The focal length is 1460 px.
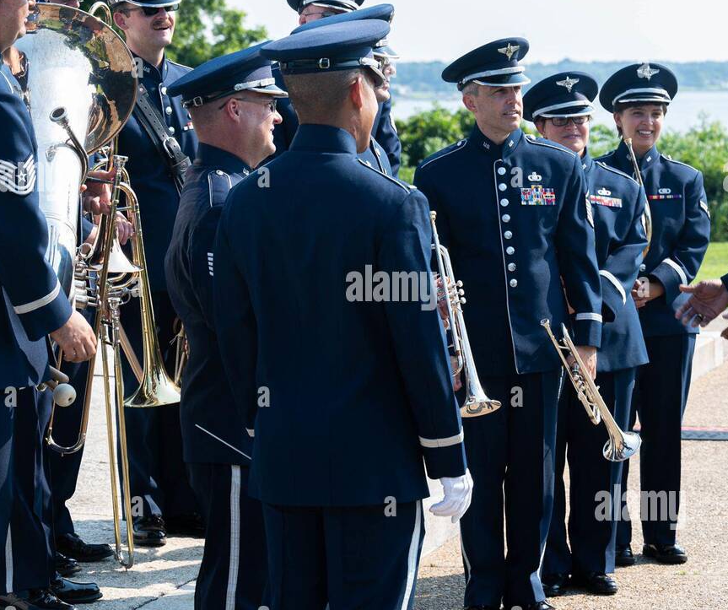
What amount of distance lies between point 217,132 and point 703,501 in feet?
14.2

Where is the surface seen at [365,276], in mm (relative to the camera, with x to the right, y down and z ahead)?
(4, -75, 3795)

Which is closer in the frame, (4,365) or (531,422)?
(4,365)

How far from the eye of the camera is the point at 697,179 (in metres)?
7.49

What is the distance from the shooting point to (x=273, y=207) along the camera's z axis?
3.90 m

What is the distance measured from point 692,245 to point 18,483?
3.69 meters

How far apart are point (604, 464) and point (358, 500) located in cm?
312

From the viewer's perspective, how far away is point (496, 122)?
6.16 metres

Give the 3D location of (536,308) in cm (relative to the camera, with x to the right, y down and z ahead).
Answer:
(72, 1, 610)

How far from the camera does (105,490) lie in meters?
7.53

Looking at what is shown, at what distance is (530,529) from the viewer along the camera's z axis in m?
6.11

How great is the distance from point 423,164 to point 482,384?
3.25 ft

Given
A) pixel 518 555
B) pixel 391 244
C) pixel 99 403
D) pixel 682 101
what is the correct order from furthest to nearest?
pixel 682 101 → pixel 99 403 → pixel 518 555 → pixel 391 244

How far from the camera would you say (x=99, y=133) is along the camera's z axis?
5275 mm

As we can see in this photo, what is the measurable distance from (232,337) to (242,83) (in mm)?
890

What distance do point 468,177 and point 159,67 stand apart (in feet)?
5.60

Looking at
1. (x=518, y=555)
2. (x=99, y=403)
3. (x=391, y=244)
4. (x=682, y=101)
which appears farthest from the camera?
(x=682, y=101)

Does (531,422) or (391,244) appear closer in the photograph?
(391,244)

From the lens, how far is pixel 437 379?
385 cm

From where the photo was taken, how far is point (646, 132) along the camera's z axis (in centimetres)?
734

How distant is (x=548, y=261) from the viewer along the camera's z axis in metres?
6.18

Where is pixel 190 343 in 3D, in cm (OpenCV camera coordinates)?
(-56, 13, 474)
